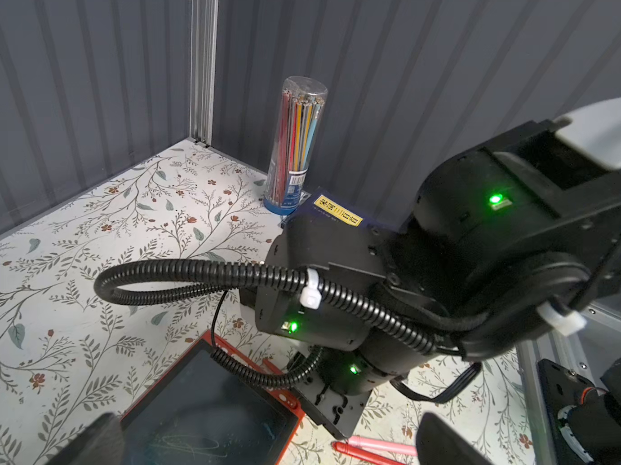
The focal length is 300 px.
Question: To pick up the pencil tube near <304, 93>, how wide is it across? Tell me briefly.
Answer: The pencil tube near <304, 93>: about 6.0cm.

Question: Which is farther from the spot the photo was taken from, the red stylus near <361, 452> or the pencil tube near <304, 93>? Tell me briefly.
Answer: Probably the pencil tube.

